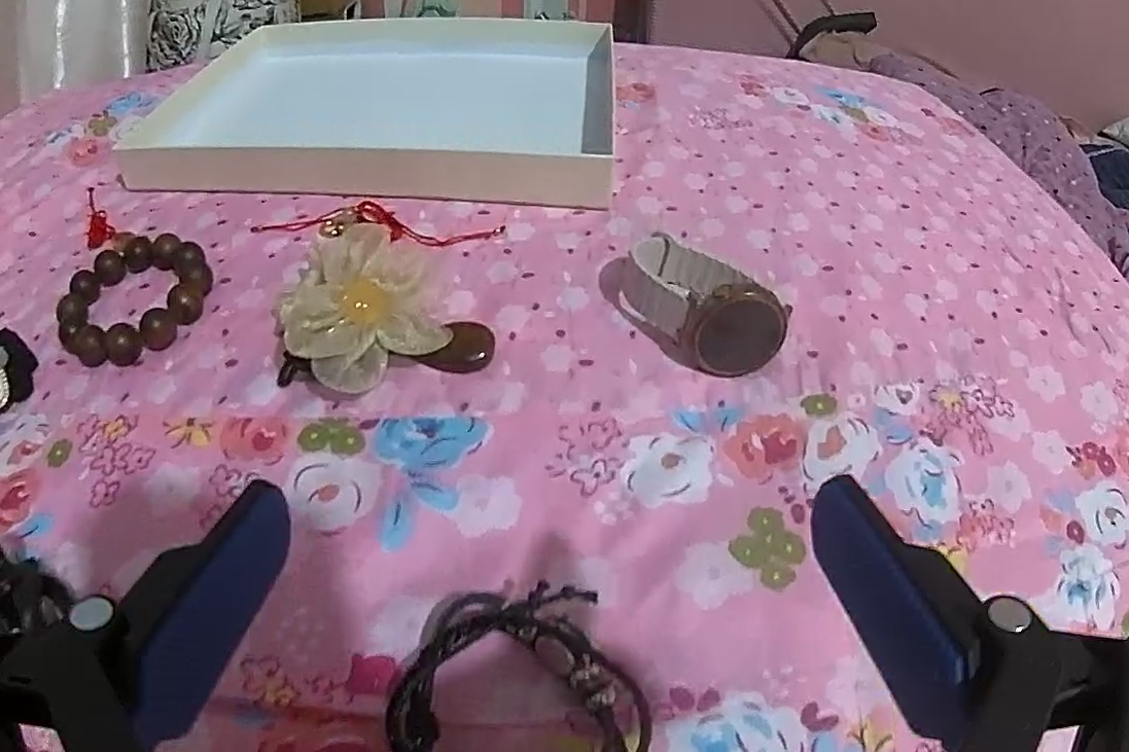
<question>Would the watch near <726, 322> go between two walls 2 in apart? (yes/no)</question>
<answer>no</answer>
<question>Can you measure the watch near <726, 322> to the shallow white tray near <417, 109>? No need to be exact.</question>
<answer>29 cm</answer>
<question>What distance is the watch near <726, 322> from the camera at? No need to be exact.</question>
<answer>25 cm</answer>
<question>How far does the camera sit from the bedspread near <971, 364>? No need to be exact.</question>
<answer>26 cm</answer>
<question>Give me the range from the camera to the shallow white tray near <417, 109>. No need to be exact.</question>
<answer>44 cm</answer>
